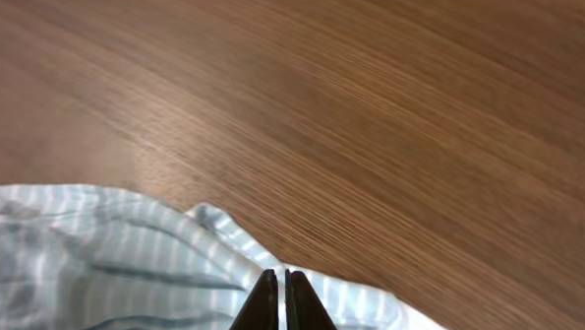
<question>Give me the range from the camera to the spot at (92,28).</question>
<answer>About 239 mm.</answer>
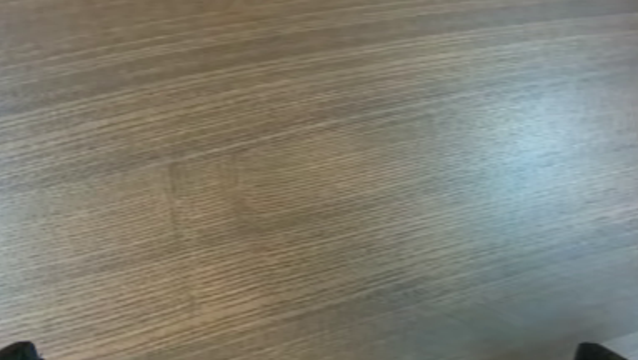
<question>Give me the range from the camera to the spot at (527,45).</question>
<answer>About 375 mm.</answer>
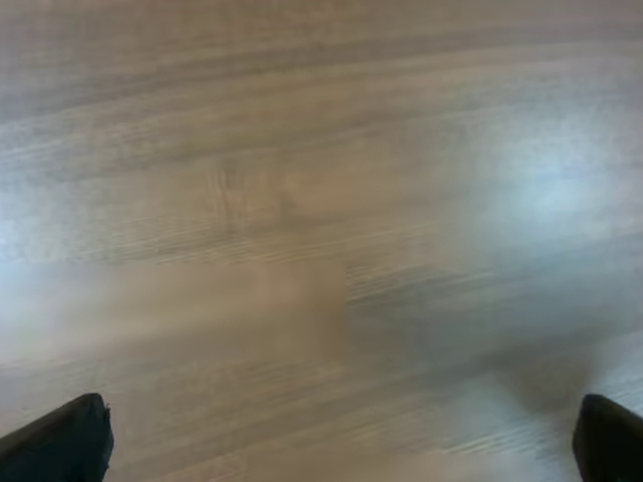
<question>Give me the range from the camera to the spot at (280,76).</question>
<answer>About 305 mm.</answer>
